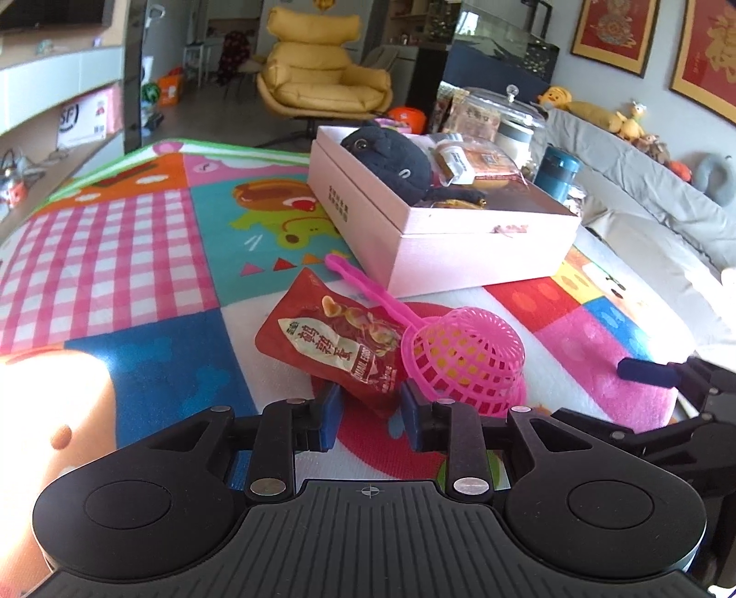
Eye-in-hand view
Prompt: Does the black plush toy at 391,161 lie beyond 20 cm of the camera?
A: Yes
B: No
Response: A

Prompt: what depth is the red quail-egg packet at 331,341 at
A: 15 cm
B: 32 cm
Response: A

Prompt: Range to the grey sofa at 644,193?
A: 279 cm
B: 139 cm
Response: B

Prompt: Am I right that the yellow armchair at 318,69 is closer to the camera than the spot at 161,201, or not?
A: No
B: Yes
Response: A

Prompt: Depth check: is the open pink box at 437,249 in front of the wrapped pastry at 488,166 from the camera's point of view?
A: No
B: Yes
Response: B

